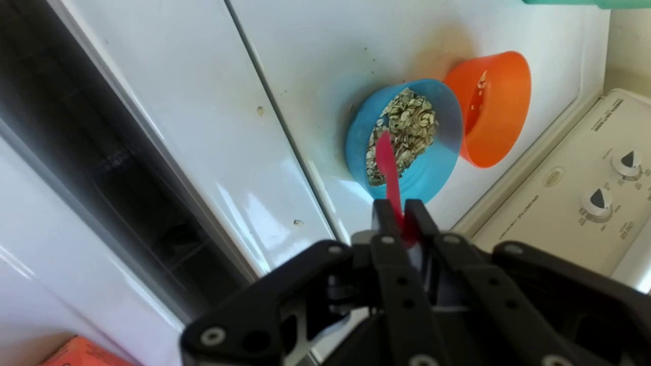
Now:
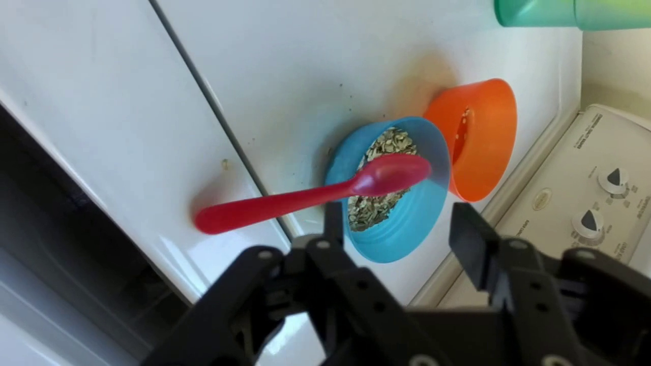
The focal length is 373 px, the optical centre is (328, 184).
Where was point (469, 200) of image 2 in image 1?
[479, 166]
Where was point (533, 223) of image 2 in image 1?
[542, 199]
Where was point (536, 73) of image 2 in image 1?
[557, 53]
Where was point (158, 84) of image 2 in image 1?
[209, 35]
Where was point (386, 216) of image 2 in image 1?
[401, 175]
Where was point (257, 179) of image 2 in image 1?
[286, 128]
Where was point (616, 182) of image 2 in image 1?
[629, 164]
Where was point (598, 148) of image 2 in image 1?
[615, 131]
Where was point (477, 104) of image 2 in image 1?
[493, 76]
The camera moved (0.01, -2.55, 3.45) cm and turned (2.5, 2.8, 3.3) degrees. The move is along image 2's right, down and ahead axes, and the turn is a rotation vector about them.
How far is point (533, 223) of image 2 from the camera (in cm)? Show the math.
Same point in image 1: (542, 199)
Lens distortion: small
Corrected for the turn = (542, 199) rotated by (-2.5, -2.8, -3.3) degrees = (520, 203)
Parallax in y = 203 - 223 = -20 px
Pixels from centre = 203 - 184 = 19 px
Depth = (focal length * move down - pixels from centre * move ahead) / parallax = (373 * (-2.55) - 19 * 3.45) / (-20) = (-951.15 - 65.55) / (-20) = -1016.7 / (-20) = 50.8 cm
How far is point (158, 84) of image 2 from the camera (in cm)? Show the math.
Same point in image 1: (209, 35)
Lens distortion: small
Corrected for the turn = (209, 35) rotated by (-2.5, -2.8, -3.3) degrees = (183, 59)
Parallax in x = 183 - 158 = 25 px
Pixels from centre = 183 - 328 = -145 px
Depth = (focal length * move right - pixels from centre * move ahead) / parallax = (373 * 0.01 - (-145) * 3.45) / 25 = (3.73 - (-500.25)) / 25 = 503.98 / 25 = 20.2 cm
